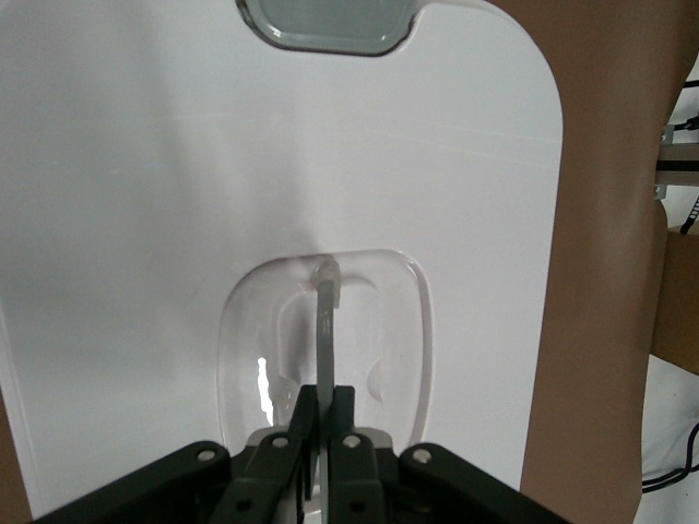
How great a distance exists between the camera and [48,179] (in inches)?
5.62

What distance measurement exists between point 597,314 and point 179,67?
494 millimetres

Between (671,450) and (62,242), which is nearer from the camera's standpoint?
(62,242)

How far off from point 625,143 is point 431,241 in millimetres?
346

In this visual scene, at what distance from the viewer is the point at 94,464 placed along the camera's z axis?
17.0 cm

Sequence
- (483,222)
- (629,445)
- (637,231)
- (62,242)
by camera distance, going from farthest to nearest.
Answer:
1. (629,445)
2. (637,231)
3. (483,222)
4. (62,242)

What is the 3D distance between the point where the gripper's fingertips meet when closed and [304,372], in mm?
28

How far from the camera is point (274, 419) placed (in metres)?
0.190

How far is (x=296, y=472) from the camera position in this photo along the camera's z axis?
4.40 inches

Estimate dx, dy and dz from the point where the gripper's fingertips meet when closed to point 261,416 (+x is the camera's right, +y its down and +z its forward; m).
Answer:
(-0.030, 0.005, 0.024)

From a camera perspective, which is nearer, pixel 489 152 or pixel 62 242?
pixel 62 242

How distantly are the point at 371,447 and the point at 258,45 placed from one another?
0.142 m

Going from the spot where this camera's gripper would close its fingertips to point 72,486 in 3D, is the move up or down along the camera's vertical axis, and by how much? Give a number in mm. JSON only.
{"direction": "down", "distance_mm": 25}

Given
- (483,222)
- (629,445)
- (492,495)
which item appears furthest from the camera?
(629,445)

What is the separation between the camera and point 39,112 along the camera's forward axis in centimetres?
13.7

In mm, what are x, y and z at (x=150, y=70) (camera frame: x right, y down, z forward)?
(-70, -68, 145)

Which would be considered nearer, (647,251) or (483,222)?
(483,222)

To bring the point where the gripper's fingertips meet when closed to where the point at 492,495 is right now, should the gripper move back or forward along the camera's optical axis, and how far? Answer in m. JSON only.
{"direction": "back", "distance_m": 0.069}

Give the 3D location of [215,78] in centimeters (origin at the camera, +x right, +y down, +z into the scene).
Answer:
(-5.0, -6.9, 15.3)

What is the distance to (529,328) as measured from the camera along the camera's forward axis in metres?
0.234

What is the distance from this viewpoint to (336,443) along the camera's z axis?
0.393 ft

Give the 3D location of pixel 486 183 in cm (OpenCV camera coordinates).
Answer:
(6.4, -4.0, 20.4)

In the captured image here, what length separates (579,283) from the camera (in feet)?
1.507

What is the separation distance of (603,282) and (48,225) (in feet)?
1.656

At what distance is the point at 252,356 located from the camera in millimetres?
180

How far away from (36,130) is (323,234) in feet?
0.348

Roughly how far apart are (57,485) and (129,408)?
37 mm
